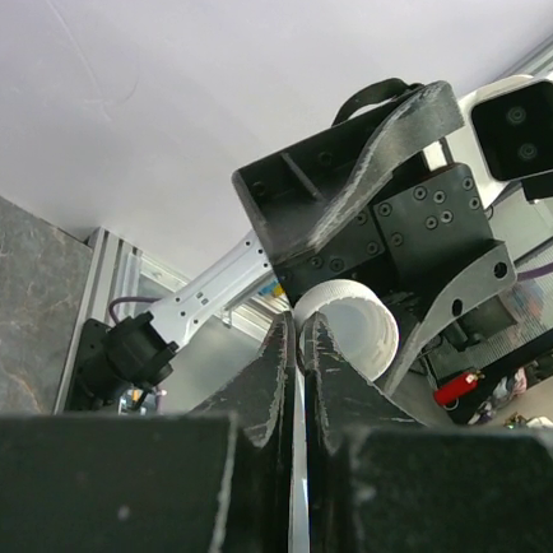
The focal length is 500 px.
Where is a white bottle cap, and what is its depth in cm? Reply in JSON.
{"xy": [363, 324], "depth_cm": 15.1}
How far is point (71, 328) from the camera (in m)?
0.702
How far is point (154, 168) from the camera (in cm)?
81.5
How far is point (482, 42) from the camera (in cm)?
78.3
